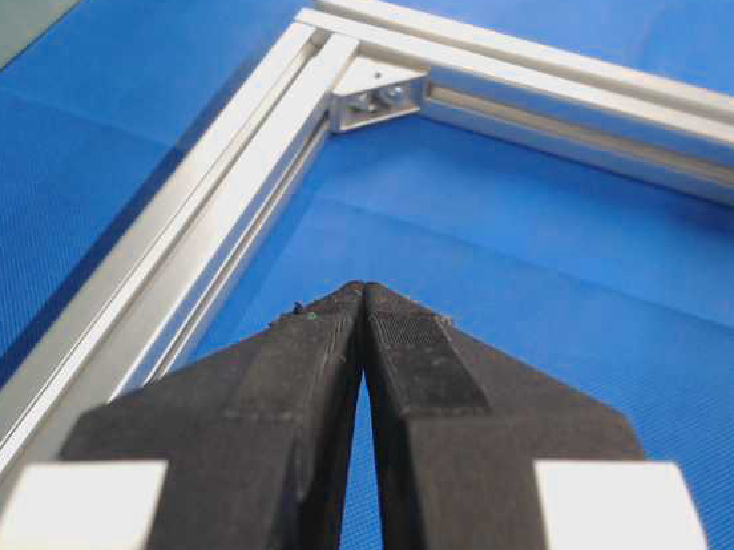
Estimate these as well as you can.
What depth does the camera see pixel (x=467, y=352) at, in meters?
Maybe 0.101 m.

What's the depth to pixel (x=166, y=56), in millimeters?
364 mm or so.

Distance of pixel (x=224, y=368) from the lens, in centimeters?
Close to 9.3 cm.

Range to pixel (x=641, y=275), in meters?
The depth is 0.300 m.

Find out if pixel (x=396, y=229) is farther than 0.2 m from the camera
Yes.

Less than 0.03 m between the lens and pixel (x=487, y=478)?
No.

